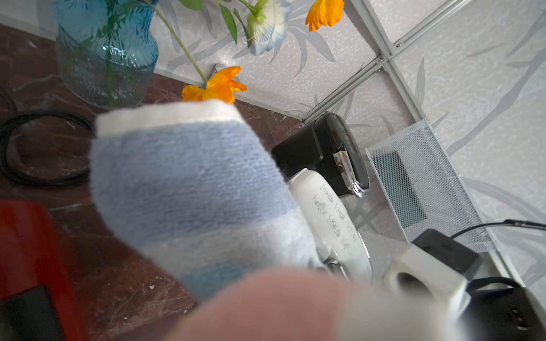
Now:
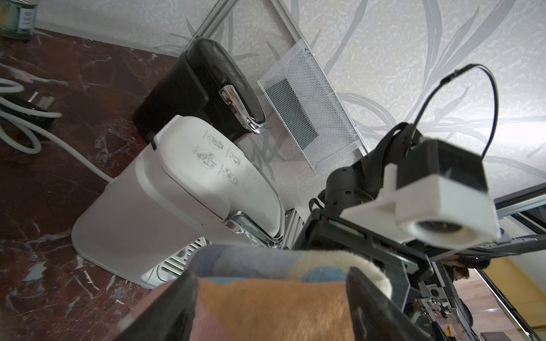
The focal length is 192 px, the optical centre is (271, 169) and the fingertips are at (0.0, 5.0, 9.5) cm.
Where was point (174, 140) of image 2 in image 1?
[302, 186]
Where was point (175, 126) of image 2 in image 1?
[303, 176]
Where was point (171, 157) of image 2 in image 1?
[298, 198]
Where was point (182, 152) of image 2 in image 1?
[305, 196]
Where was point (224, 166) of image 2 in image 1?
[331, 217]
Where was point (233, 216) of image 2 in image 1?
[330, 262]
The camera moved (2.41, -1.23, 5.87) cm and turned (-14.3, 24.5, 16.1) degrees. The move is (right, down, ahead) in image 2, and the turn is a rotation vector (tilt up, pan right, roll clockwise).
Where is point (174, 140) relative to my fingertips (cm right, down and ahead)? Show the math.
In image 1: (302, 186)
Lens distortion: small
With the camera's turn undone = (302, 186) rotated by (14.3, -24.5, -16.1) degrees = (216, 140)
Parallax in x = 216 - 174 = 42 px
Pixels from centre = 216 - 271 = -55 px
Depth = (focal length * move right - pixels from centre * move ahead) / parallax = (192 * 2.41 - (-55) * 5.87) / 42 = (462.72 - (-322.85)) / 42 = 785.57 / 42 = 18.7 cm
Right of the camera = (x - centre x) * depth / focal length = (174 - 271) * 18.7 / 192 = -9.4 cm
Down from the camera = (y - centre y) * depth / focal length = (140 - 169) * 18.7 / 192 = -2.8 cm
From the fingertips = (right, down, depth) - fingertips = (-9.4, -2.8, 18.7) - (0.0, 5.0, 9.5) = (-9.4, -7.8, 9.2) cm
Would the fingertips close on that exact spot? no
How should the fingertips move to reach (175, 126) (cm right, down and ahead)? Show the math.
In image 1: (303, 176)
Lens distortion: small
With the camera's turn undone = (303, 176) rotated by (14.3, -24.5, -16.1) degrees = (213, 129)
Parallax in x = 213 - 175 = 38 px
Pixels from centre = 213 - 271 = -58 px
Depth = (focal length * move right - pixels from centre * move ahead) / parallax = (192 * 2.41 - (-58) * 5.87) / 38 = (462.72 - (-340.46)) / 38 = 803.18 / 38 = 21.1 cm
Right of the camera ≈ -10.6 cm
Down from the camera ≈ -4.4 cm
From the fingertips = (right, down, depth) - fingertips = (-10.6, -4.4, 21.1) - (0.0, 5.0, 9.5) = (-10.6, -9.4, 11.6) cm
Would the fingertips close on that exact spot? no
